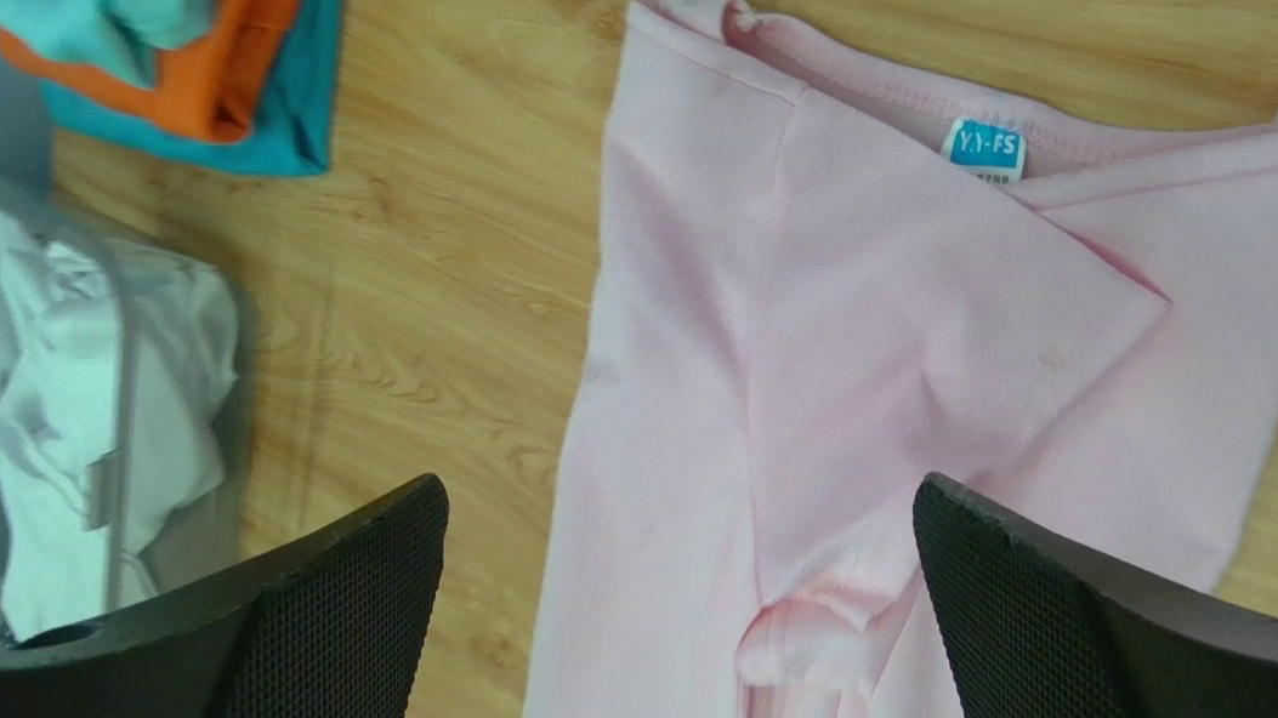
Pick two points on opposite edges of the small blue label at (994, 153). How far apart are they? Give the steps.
Real size ~ 2.5 cm
Edges: (944, 142), (1024, 160)
Size in pixels = sqrt((1024 - 944)**2 + (160 - 142)**2) = 82 px
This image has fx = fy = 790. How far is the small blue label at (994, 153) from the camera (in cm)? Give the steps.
Distance from the camera = focal length * real size / size in pixels = 790 * 2.5 / 82 = 24.1 cm
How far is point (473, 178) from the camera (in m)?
0.35
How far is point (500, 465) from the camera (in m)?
0.36
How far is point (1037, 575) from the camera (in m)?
0.10
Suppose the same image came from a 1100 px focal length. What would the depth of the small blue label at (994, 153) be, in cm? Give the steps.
Distance from the camera = focal length * real size / size in pixels = 1100 * 2.5 / 82 = 33.5 cm
